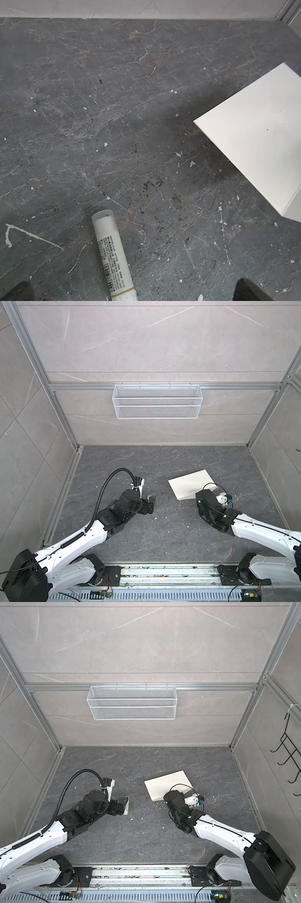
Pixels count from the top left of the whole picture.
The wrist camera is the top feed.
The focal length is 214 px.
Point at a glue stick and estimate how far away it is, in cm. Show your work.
Pixel: (114, 260)
Opposite edges: (102, 264), (126, 258)
Size in pixels = √((126 - 102)² + (264 - 258)²) = 25 px
True size ≈ 2.5 cm
Distance = focal length × true size / size in pixels = 214 × 2.5 / 25 = 21.4 cm
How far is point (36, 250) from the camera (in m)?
0.23
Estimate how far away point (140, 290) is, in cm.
23.4
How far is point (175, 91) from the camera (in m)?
0.39
